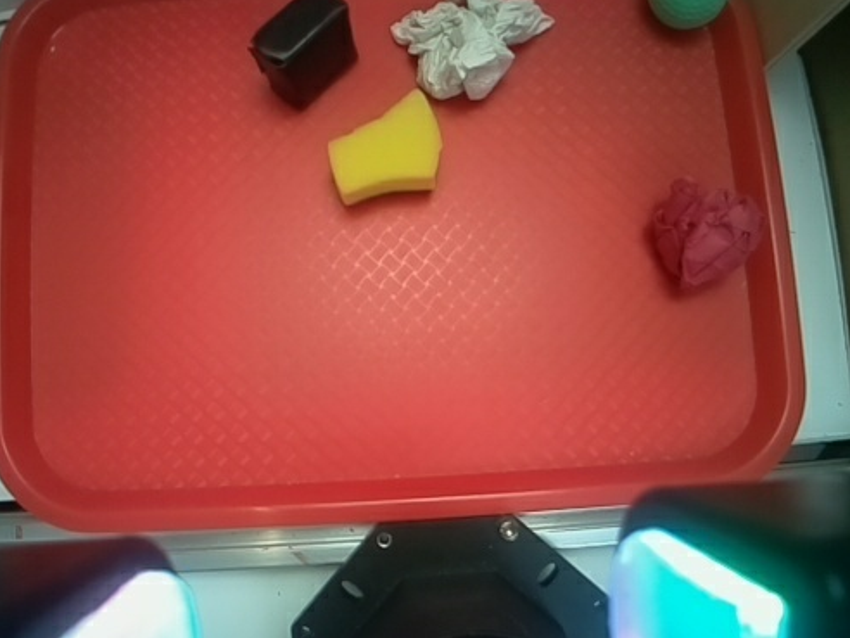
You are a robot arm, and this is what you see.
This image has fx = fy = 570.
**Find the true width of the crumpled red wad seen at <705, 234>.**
Around 4.8 cm.

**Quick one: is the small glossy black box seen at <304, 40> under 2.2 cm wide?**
No.

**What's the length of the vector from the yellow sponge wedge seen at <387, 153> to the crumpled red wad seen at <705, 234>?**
Around 15.1 cm.

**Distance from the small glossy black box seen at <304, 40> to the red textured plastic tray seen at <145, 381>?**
Around 18.0 cm.

